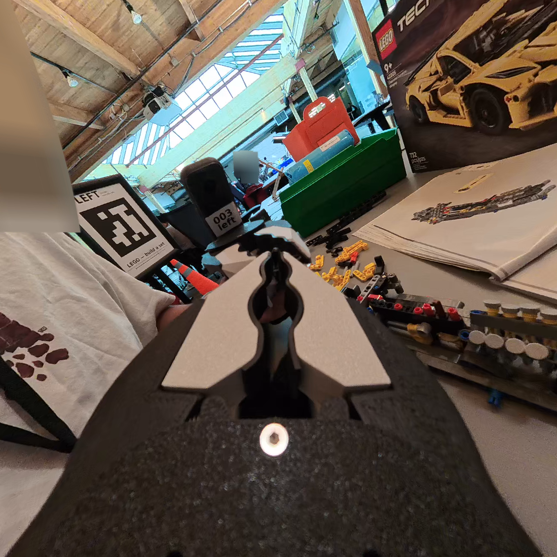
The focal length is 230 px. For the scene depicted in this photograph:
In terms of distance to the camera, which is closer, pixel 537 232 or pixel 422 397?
pixel 422 397

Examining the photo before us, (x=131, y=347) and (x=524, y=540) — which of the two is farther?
(x=131, y=347)

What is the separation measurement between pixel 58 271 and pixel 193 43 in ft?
18.781

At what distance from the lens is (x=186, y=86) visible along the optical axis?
4406mm

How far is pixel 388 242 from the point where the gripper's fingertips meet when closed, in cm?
25.6

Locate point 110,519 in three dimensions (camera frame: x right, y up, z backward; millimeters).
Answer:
(-28, -41, -40)

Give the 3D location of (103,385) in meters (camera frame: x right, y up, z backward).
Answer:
(-0.186, -0.114, -0.249)

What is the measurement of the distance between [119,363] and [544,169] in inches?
20.46

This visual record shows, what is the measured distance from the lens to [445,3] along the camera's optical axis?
29.9cm

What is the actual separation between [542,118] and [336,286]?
317 mm

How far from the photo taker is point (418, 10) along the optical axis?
329 mm

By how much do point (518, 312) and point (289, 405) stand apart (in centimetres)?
18.1

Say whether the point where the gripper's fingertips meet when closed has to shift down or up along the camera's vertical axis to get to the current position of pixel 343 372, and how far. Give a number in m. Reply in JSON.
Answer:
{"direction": "down", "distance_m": 0.042}

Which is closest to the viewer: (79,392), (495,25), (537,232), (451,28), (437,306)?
(437,306)

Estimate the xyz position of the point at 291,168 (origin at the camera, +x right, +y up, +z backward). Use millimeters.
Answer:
(71, 577, -1228)

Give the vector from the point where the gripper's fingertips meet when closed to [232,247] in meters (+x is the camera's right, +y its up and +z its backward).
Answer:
(-0.044, 0.015, -0.076)

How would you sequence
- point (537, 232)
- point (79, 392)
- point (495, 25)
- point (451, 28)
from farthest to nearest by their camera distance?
point (451, 28) > point (495, 25) > point (79, 392) > point (537, 232)

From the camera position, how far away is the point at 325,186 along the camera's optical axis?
20.11 inches

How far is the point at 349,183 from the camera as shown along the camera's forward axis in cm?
51.2

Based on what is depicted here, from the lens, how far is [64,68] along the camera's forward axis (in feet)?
10.416

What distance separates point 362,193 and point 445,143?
16.4 centimetres

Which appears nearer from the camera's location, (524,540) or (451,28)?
(524,540)

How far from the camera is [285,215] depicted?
0.538 meters

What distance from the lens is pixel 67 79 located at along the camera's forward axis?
10.461 feet

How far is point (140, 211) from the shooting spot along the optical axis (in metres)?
0.778

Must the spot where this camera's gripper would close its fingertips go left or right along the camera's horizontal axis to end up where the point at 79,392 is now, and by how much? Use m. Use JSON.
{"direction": "left", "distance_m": 0.188}

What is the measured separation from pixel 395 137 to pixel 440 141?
91mm
